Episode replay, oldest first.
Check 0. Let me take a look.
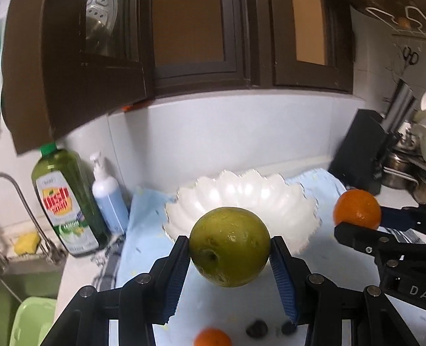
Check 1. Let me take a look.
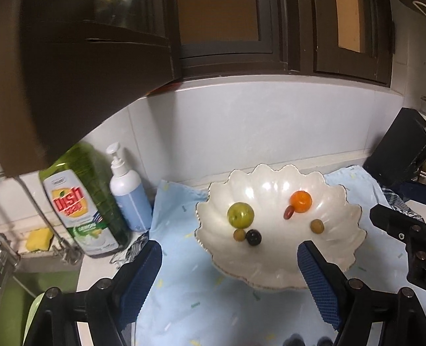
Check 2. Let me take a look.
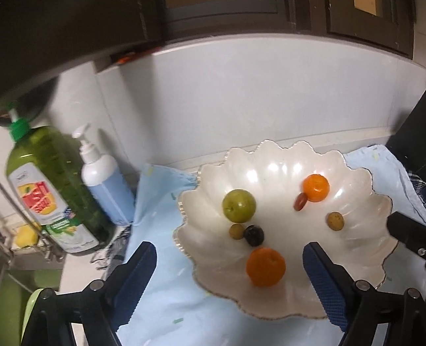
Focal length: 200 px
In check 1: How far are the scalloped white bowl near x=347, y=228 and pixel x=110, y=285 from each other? 34.4 cm or so.
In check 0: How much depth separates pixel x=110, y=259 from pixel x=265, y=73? Approximately 15.3 cm.
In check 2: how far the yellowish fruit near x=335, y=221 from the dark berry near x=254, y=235 The distance is about 11.6 cm.
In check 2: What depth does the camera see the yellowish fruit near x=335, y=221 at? Close to 23.4 cm.
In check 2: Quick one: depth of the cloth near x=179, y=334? It's roughly 17.5 cm from the lens.
